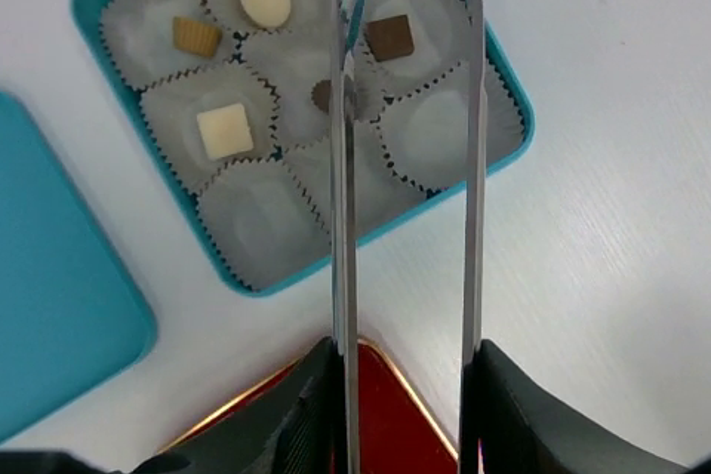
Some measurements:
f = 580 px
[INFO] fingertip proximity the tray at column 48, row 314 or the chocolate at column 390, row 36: The chocolate.
